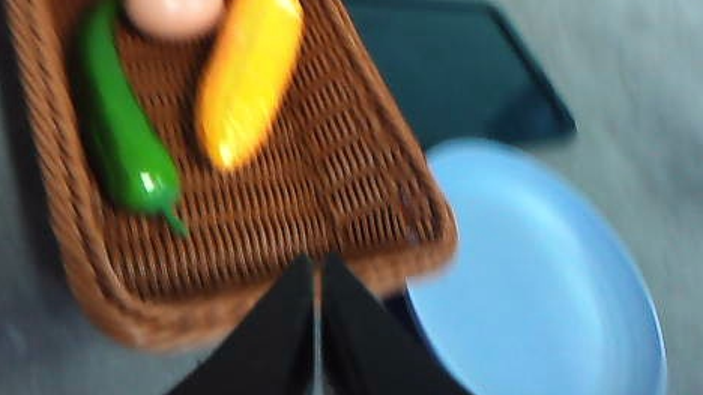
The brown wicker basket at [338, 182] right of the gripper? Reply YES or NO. YES
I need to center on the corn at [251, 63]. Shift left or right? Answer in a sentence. With respect to the fingers, the corn at [251, 63] is located on the left.
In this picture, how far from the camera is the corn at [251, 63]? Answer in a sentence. The depth of the corn at [251, 63] is 14.5 in.
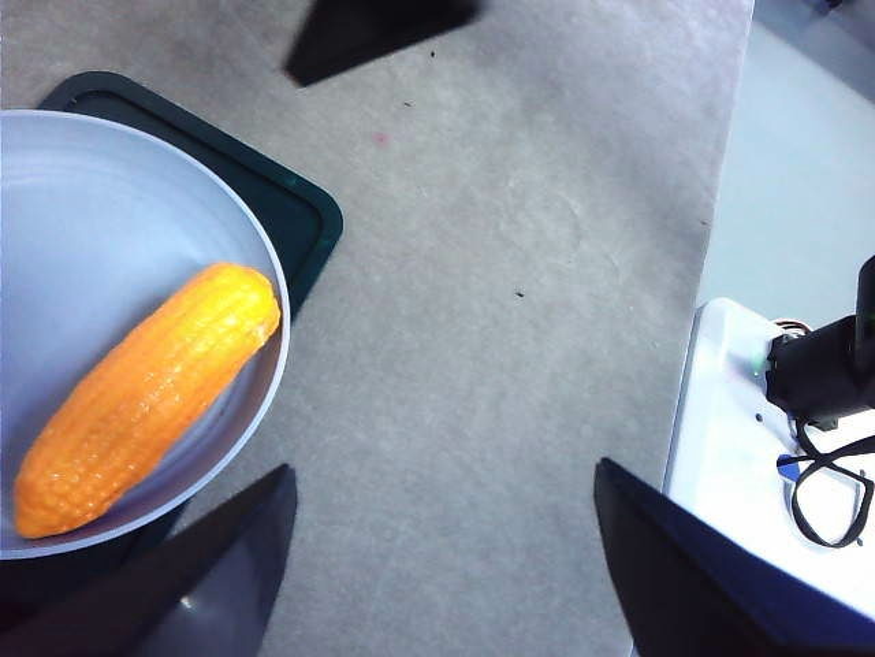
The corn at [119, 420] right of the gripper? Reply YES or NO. NO
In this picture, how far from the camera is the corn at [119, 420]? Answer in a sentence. The depth of the corn at [119, 420] is 9.8 in.
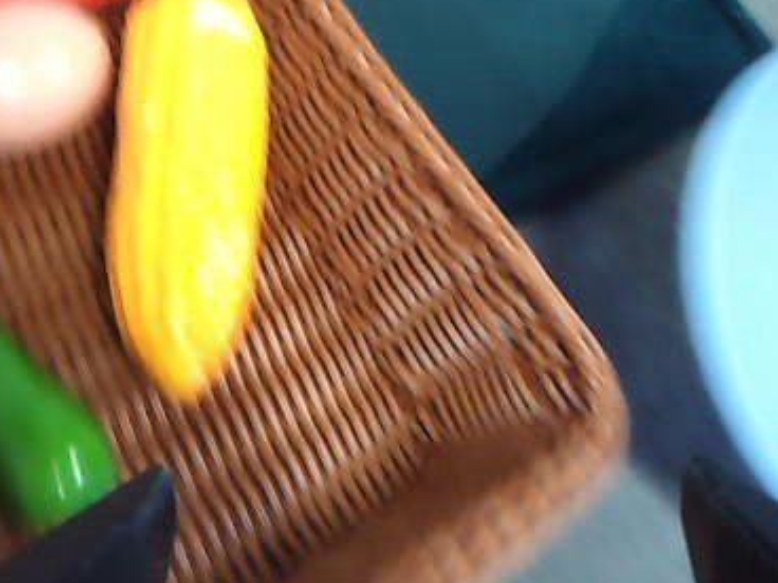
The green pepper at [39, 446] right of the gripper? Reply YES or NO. NO
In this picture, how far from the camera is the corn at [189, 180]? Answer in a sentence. The depth of the corn at [189, 180] is 11.1 in.
